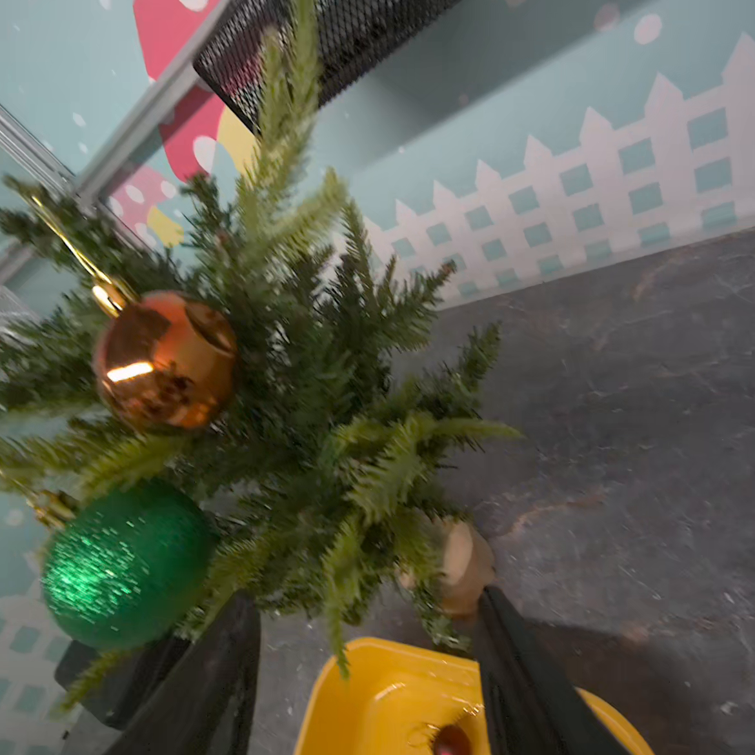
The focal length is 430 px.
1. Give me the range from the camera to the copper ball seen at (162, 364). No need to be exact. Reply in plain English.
From the lens, the copper ball seen at (162, 364) is about 142 mm away.
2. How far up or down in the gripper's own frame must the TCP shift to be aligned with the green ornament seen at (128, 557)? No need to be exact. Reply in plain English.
In the gripper's frame, the vertical correction needed to align with the green ornament seen at (128, 557) is 33 mm down.
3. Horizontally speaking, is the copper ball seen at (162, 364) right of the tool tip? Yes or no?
no
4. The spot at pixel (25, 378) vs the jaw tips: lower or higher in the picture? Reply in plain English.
In the picture, the spot at pixel (25, 378) appears higher than the jaw tips.
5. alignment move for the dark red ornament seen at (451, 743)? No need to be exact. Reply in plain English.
To line the gripper up with the dark red ornament seen at (451, 743), it should move 56 mm to the right and 267 mm down.
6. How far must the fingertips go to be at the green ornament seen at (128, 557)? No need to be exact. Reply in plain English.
Distance from the claw tips to the green ornament seen at (128, 557) is estimated at 103 mm.
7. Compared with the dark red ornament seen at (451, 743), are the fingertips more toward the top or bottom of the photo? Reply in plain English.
The fingertips are closer to the top edge than the dark red ornament seen at (451, 743).
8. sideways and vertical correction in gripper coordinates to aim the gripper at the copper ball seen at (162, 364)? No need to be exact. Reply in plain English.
The alignment correction needed for the copper ball seen at (162, 364) in the gripper's own frame is 69 mm to the left and 28 mm up.
